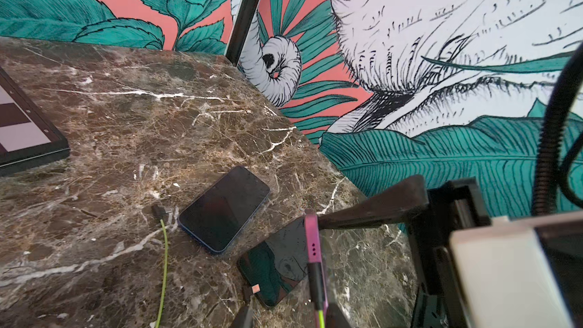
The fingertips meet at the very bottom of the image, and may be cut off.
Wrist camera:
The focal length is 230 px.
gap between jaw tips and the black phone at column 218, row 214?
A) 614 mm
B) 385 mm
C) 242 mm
C)
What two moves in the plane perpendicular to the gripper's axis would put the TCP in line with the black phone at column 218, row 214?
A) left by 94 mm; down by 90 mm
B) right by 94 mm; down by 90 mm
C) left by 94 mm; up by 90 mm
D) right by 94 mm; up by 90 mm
A)
